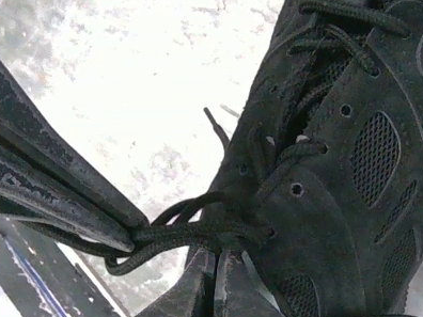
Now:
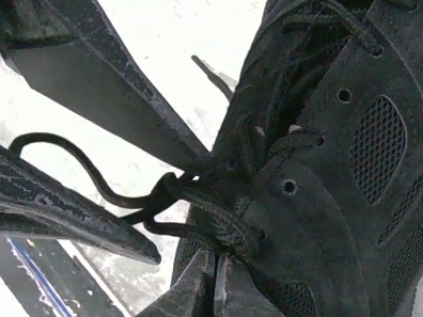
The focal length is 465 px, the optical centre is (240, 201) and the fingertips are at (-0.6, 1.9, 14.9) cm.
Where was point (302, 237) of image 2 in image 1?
[307, 234]
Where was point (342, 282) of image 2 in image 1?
[342, 276]
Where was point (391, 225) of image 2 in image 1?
[386, 226]
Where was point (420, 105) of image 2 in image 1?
[412, 120]
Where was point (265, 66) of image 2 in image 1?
[275, 83]
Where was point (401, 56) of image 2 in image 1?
[395, 76]
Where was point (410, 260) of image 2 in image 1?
[403, 260]
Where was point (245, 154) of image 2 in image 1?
[256, 161]
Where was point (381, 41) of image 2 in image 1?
[379, 63]
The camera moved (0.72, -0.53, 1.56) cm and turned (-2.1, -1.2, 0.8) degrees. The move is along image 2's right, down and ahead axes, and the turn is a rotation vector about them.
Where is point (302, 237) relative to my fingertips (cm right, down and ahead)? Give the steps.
Same point in image 1: (307, 234)
Lens distortion: small
Without the rotation = (307, 234) rotated by (2.1, 1.2, -0.8) degrees = (317, 216)
Parallax in y = 216 − 237 = -21 px
Pixels from centre = 216 − 201 = 15 px
Depth = (focal length × move down − pixels from centre × move ahead) ÷ parallax = (465 × (-0.53) − 15 × 1.56) ÷ (-21) = (-246.45 − 23.4) ÷ (-21) = -269.85 ÷ (-21) = 12.9 cm
Right of the camera = (x − centre x) × depth ÷ focal length = (302 − 240) × 12.9 ÷ 465 = 1.7 cm
Down from the camera = (y − centre y) × depth ÷ focal length = (237 − 201) × 12.9 ÷ 465 = 1.0 cm
From the fingertips = (right, down, depth) − fingertips = (1.7, 1.0, 12.9) − (-0.6, 1.9, 14.9) = (2.3, -0.9, -2.0) cm
Would closing now pinch that exact spot? no
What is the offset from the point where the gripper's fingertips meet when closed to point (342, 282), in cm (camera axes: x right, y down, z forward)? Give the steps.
Same point in image 1: (342, 276)
Lens distortion: small
Without the rotation = (342, 276) rotated by (2.1, 1.2, -0.8) degrees = (353, 257)
Parallax in y = 257 − 282 = -25 px
Pixels from centre = 257 − 201 = 56 px
Depth = (focal length × move down − pixels from centre × move ahead) ÷ parallax = (465 × (-0.53) − 56 × 1.56) ÷ (-25) = (-246.45 − 87.36) ÷ (-25) = -333.81 ÷ (-25) = 13.4 cm
Right of the camera = (x − centre x) × depth ÷ focal length = (342 − 240) × 13.4 ÷ 465 = 2.9 cm
Down from the camera = (y − centre y) × depth ÷ focal length = (282 − 201) × 13.4 ÷ 465 = 2.3 cm
From the fingertips = (right, down, depth) − fingertips = (2.9, 2.3, 13.4) − (-0.6, 1.9, 14.9) = (3.5, 0.4, -1.5) cm
Would closing now pinch that exact spot? maybe
